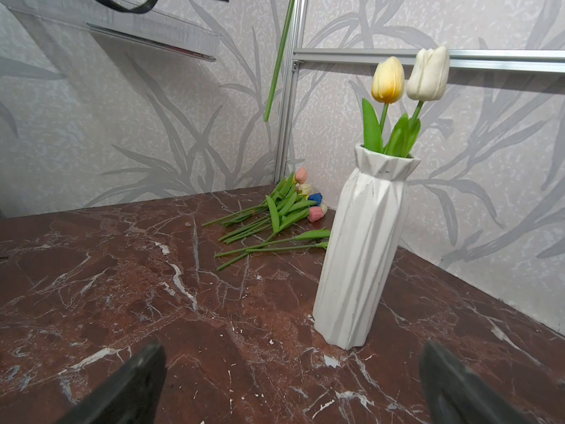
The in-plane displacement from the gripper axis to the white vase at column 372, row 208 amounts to 3.7 in right and 1.6 in down.
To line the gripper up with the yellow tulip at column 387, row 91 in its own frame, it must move 2.6 in up.
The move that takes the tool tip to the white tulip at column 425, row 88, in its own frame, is 5.1 in right, 2.8 in up and 7.7 in forward.
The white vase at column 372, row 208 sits 8.5 in from the gripper's fingertips.
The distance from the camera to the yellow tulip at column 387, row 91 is 11.2 in.
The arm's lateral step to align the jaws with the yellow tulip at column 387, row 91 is 4.4 in right.
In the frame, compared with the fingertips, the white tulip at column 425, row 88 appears higher.
